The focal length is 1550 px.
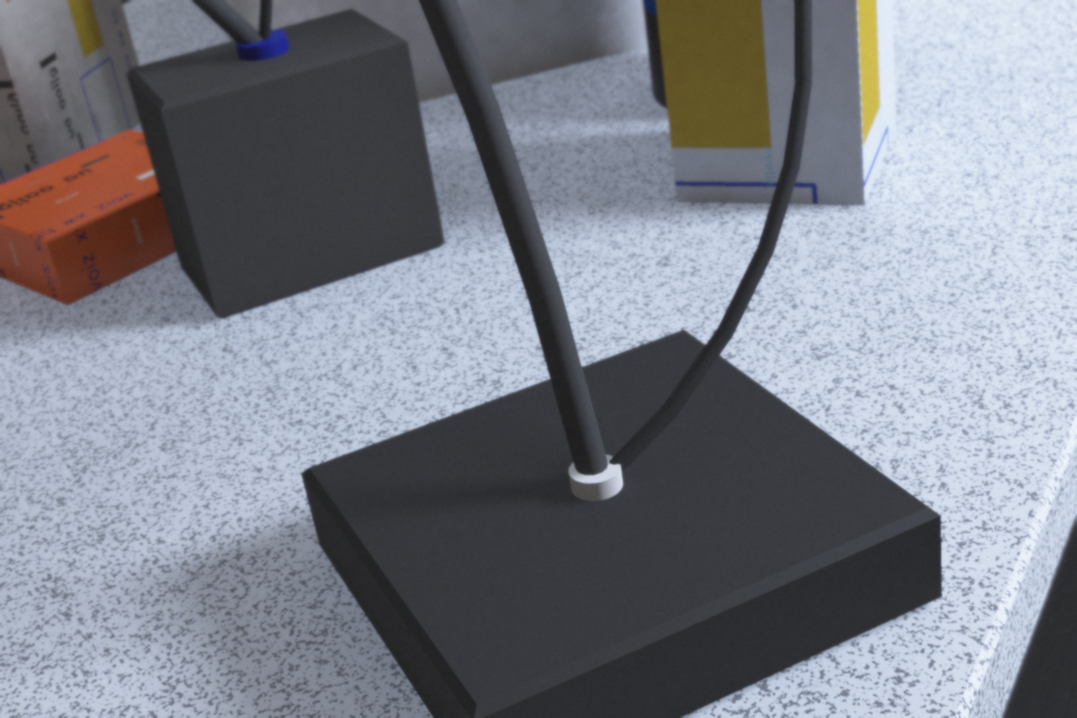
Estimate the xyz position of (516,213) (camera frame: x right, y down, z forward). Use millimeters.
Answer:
(-5, -32, 342)

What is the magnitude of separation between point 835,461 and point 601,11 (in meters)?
0.39

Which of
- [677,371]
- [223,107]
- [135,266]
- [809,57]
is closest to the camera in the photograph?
[809,57]

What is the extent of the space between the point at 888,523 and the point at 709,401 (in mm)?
68

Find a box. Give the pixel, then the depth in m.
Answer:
(83, 220), 0.558 m

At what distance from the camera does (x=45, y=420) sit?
0.49 meters

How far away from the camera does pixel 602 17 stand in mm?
708

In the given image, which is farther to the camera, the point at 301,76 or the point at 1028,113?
the point at 1028,113

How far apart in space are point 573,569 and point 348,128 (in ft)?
0.77

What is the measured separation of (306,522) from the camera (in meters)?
0.42

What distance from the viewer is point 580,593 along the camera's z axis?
33.0cm

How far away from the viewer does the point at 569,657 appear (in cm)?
31.3

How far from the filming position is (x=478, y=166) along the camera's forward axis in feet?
2.04

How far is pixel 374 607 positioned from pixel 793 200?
0.25m

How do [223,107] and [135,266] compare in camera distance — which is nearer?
[223,107]

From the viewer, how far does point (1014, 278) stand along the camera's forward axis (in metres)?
0.48

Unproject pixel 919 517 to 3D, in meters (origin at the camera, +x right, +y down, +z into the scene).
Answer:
(0.083, 0.035, 0.339)

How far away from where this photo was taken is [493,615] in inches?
12.92
